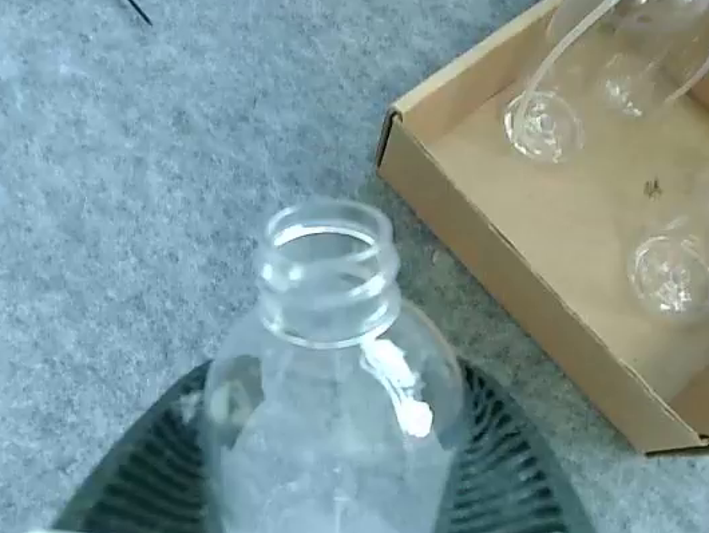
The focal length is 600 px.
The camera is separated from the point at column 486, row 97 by 261mm.
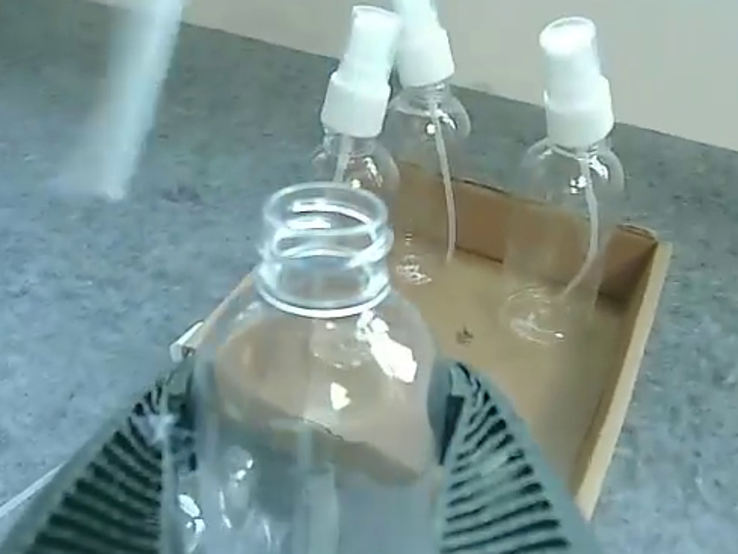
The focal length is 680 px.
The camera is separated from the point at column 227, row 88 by 496mm.
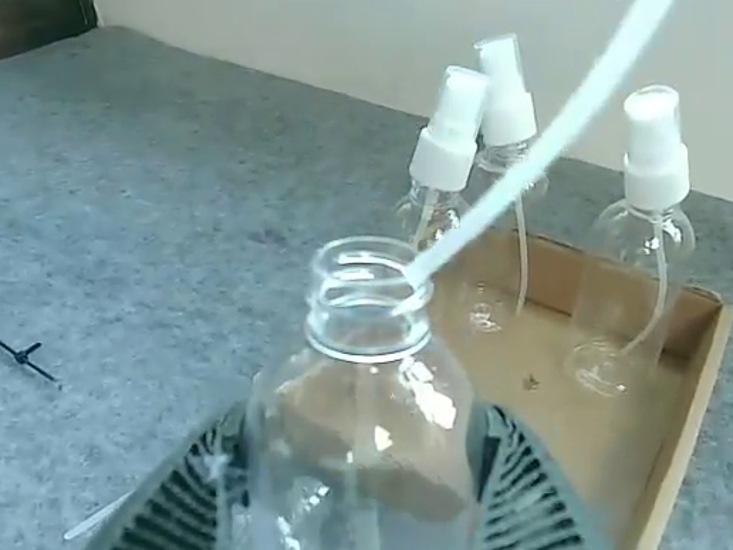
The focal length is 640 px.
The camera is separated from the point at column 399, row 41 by 519mm.
